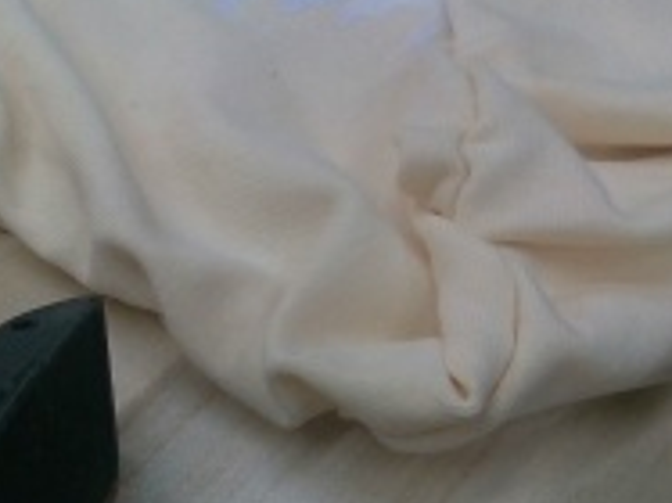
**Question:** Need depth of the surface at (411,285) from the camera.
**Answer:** 0.100 m

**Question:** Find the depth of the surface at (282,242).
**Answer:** 0.108 m

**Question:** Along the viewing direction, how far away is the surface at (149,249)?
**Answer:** 0.105 m

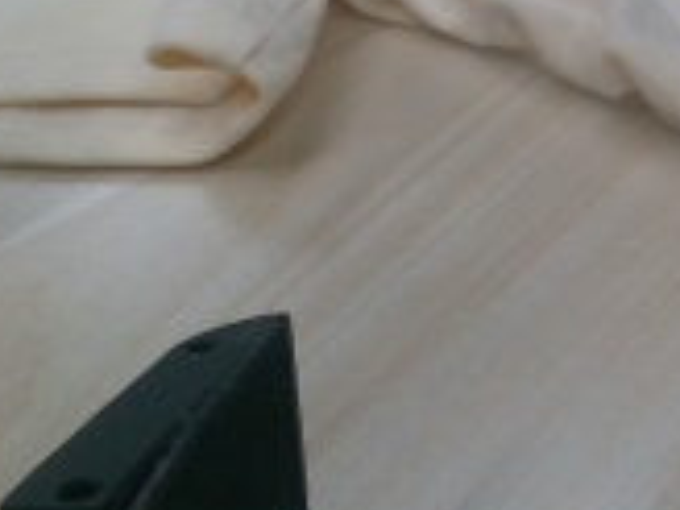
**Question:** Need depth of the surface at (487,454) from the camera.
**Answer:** 0.135 m

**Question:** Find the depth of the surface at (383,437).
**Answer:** 0.141 m

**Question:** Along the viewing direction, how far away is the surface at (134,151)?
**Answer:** 0.197 m

